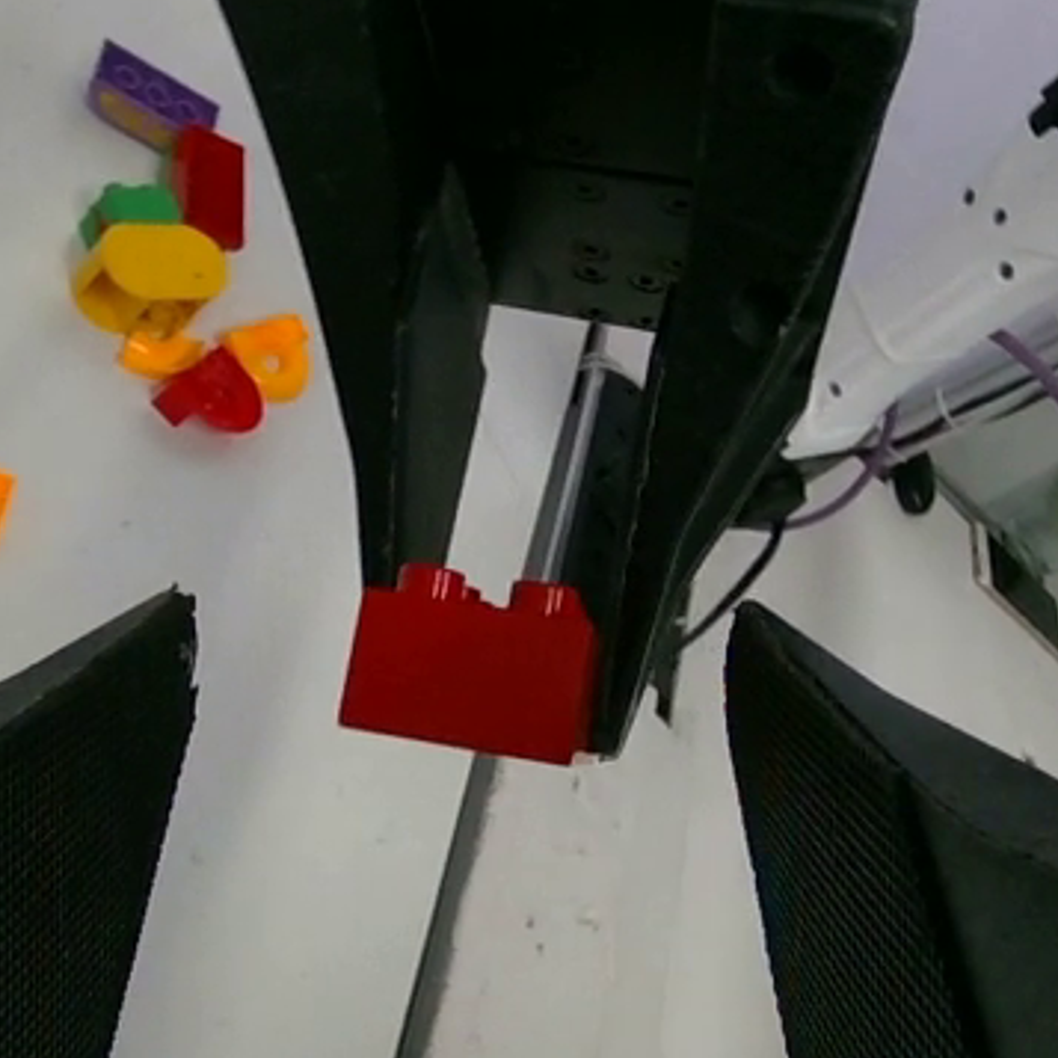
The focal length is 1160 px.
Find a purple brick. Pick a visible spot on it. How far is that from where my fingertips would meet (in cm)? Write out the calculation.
Where the fingertips would meet: pixel (453, 619), depth ≈ 14.9 cm
Purple brick: pixel (152, 105), depth ≈ 55.8 cm
Ahead = object depth - fingertip depth = 55.8 - 14.9 = 40.9 cm
Right of the fingertips ≈ -16.2 cm
Down from the fingertips ≈ -19.9 cm
Total distance = √(ahead² + right² + down²) = √(40.9² + (-16.2)² + (-19.9)²) = 48.3 cm
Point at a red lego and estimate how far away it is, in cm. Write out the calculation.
Location: (466, 674)
Edges: (353, 644), (594, 680)
Size in the image = √((594 - 353)² + (680 - 644)²) = 244 px
Actual size ≈ 3.2 cm
Depth = focal length · actual size / size in the image = 1160 · 3.2 / 244 = 15.2 cm
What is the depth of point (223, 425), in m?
0.514
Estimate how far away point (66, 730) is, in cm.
10.6
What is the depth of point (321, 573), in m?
0.537
